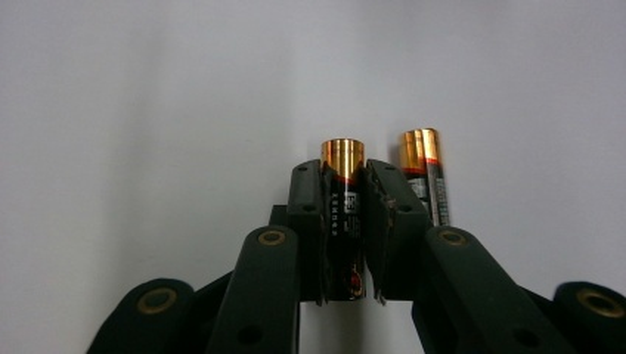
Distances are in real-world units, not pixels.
How far do you reckon pixel 394,192 is from pixel 87,165? No need to be exact.
about 11 cm

Can you tell how far pixel 485,25 is from the camera? No need to be exact.
about 14 cm

Can you tell me whether pixel 337,21 or pixel 408,139 is closer to the camera?
pixel 408,139

Looking at this photo, would you say pixel 394,192 is nearer to the camera than pixel 77,227?
yes

What's the distance from my viewpoint to pixel 87,165? No need to be exact.
about 12 cm

Need depth of pixel 499,213 from the camera. No need to be exact.
about 12 cm

